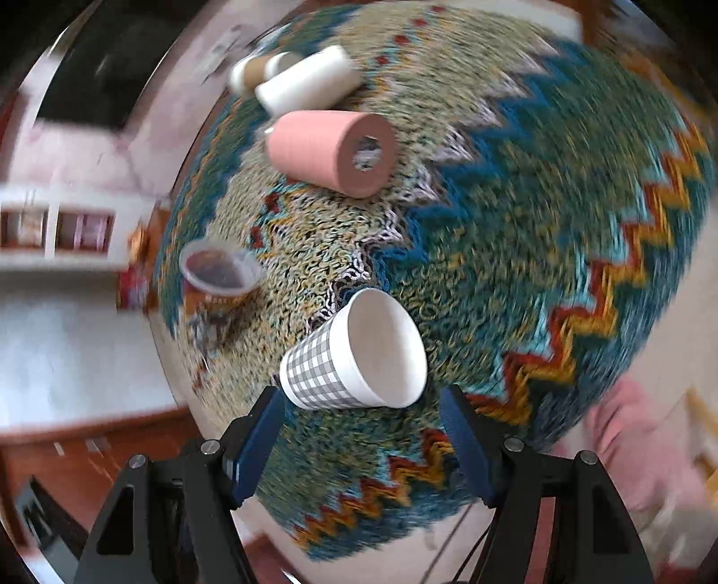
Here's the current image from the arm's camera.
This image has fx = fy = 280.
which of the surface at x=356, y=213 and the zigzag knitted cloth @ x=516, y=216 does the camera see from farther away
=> the surface at x=356, y=213
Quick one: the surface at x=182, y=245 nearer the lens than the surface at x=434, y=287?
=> nope
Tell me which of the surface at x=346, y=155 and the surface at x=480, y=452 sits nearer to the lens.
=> the surface at x=480, y=452
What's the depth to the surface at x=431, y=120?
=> roughly 6.9 inches
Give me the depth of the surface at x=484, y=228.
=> roughly 6.4 inches
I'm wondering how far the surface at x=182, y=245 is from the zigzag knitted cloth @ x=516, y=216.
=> roughly 19.2 inches
